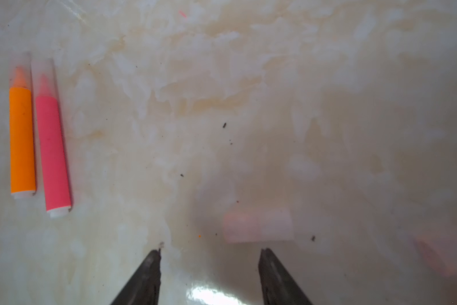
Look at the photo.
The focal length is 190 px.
Measured horizontally, which side edge of the photo is a shorter distance from the orange pen at x=21, y=136: left or right?
left
Say the orange pen at x=21, y=136 is blown leftward. Does it drift toward the edge or the middle of the image?
the edge
